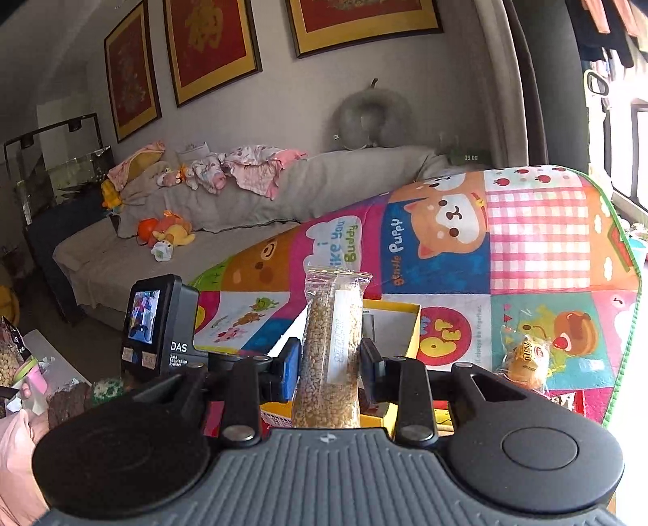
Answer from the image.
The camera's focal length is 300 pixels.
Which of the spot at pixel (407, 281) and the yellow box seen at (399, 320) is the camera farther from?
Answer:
The spot at pixel (407, 281)
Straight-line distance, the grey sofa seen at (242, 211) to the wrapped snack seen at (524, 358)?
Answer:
135.3 cm
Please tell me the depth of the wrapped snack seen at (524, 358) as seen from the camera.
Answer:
31.4 cm
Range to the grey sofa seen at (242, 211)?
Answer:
141.5 cm
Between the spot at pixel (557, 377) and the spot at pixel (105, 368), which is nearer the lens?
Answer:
The spot at pixel (557, 377)
